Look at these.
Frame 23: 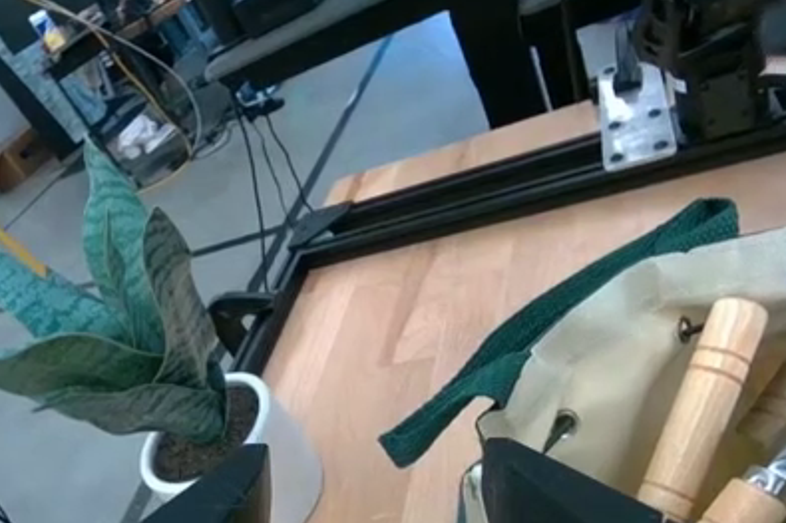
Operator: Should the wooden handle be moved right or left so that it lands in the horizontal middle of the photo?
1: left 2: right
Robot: 1
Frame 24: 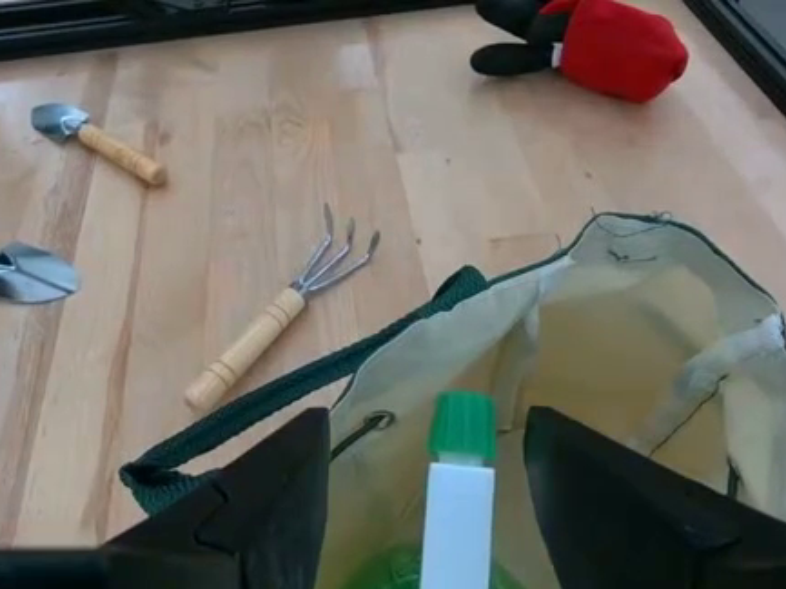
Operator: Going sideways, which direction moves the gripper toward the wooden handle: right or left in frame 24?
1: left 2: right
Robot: 1
